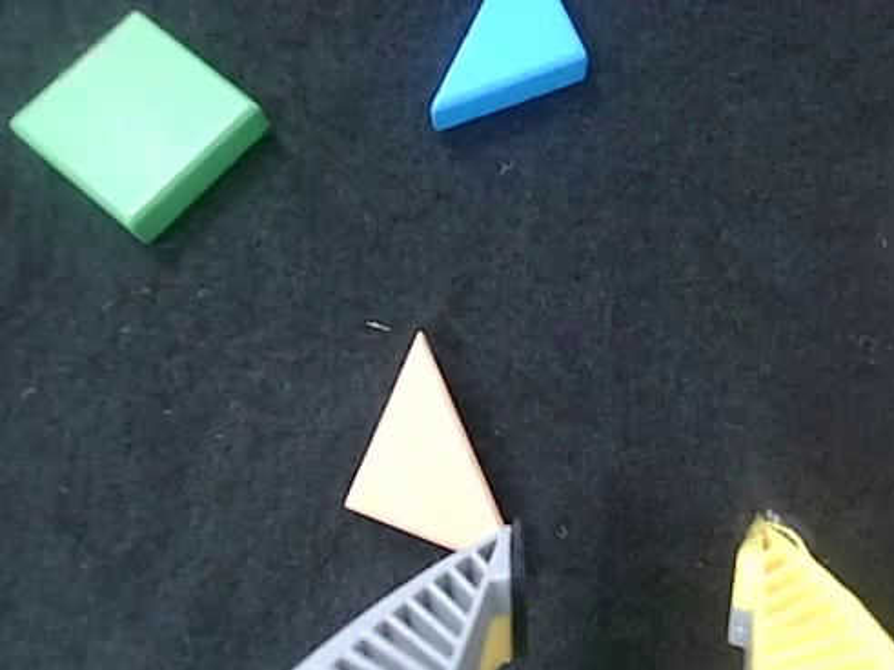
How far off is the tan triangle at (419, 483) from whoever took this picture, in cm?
It's 14.6 cm away.
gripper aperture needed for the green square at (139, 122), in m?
That'd be about 0.036 m.
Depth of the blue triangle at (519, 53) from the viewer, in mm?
The depth is 169 mm.
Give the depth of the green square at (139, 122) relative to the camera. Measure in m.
Approximately 0.161 m.
